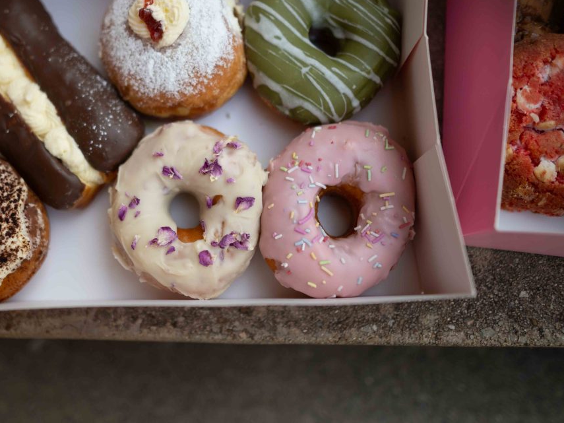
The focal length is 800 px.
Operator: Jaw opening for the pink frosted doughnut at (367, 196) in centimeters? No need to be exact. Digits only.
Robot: 10
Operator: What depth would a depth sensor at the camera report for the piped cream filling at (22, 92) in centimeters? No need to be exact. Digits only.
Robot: 45
